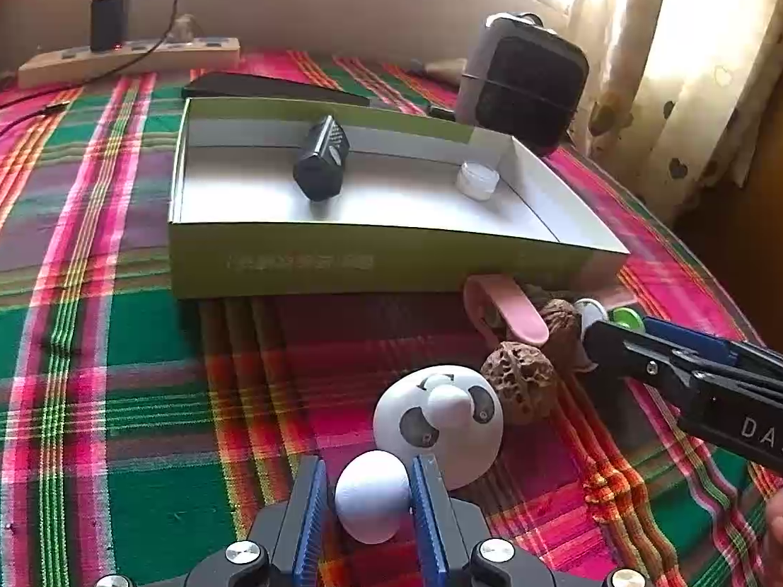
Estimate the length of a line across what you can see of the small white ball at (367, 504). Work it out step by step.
Real size ≈ 2.5 cm
Edges: (350, 535), (395, 456)
Apparent size = √((395 − 350)² + (535 − 456)²) = 91 px
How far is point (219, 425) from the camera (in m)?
0.133
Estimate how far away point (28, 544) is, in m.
0.090
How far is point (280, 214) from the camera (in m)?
0.210
